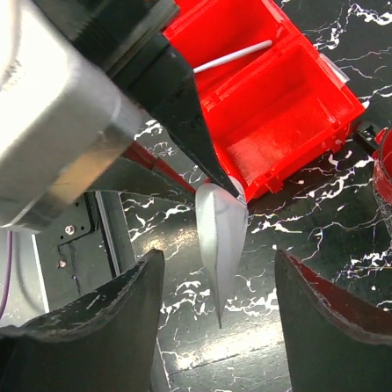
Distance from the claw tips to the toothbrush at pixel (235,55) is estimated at 0.41 meters.
